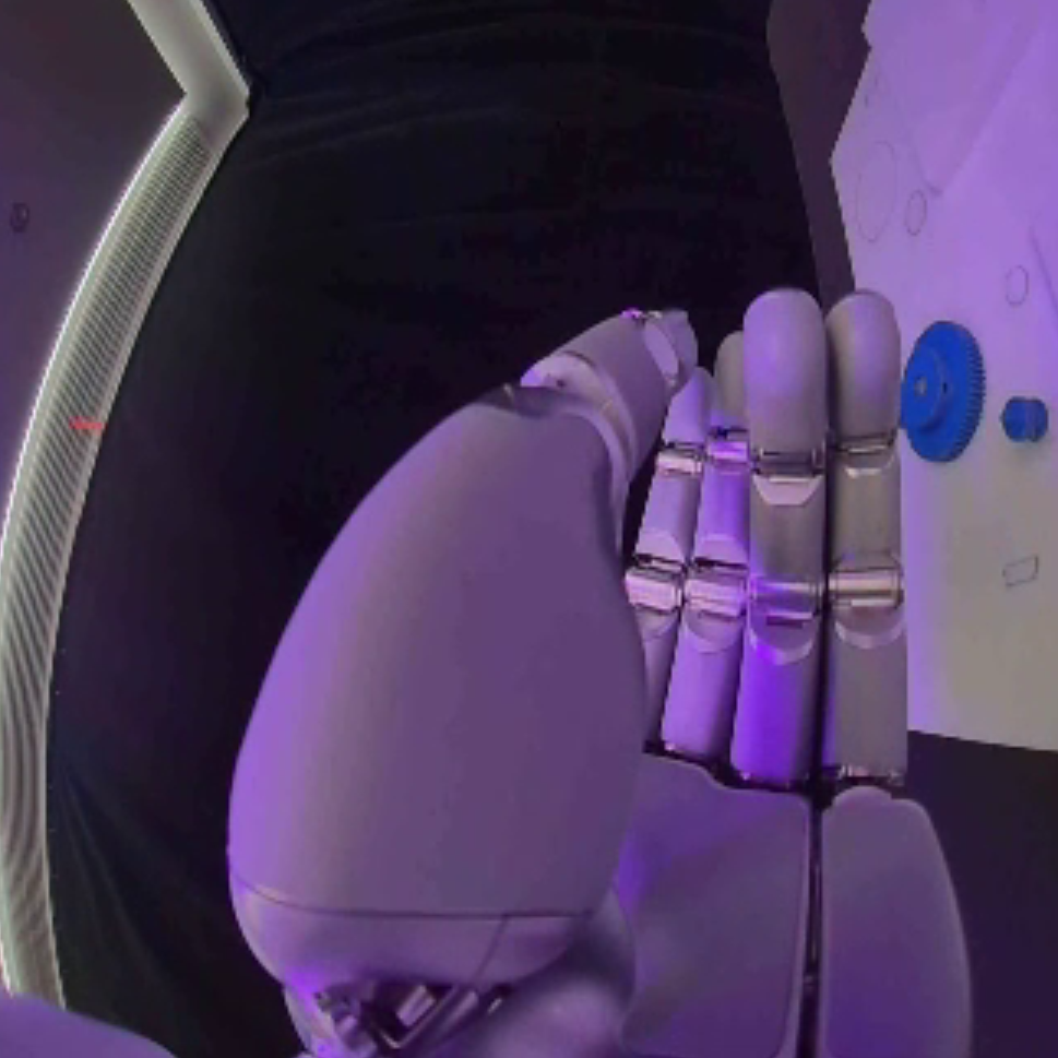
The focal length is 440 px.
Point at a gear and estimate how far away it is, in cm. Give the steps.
Pixel: (941, 394)
Endpoints: (943, 322), (943, 463)
Span in pixels = 463 - 322 = 141 px
True span ~ 5.8 cm
Distance from the camera = focal length * true span / span in pixels = 440 * 5.8 / 141 = 18.1 cm
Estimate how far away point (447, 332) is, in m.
0.770
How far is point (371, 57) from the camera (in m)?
1.007
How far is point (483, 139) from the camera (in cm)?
86.0
